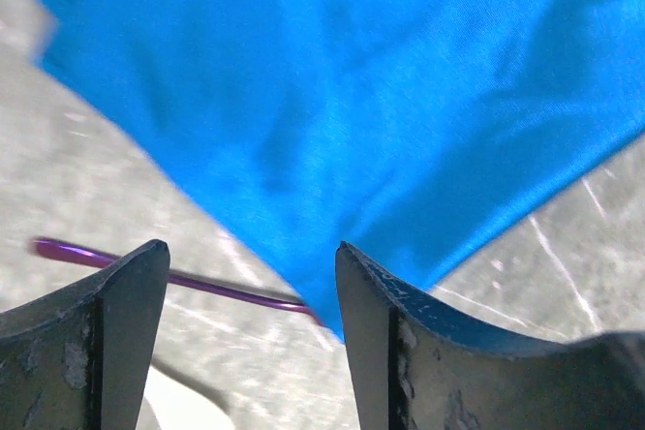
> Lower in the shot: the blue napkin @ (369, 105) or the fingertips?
the fingertips
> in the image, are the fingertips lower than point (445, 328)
no
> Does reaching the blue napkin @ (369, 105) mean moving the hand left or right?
right
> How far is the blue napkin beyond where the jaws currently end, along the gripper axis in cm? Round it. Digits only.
7
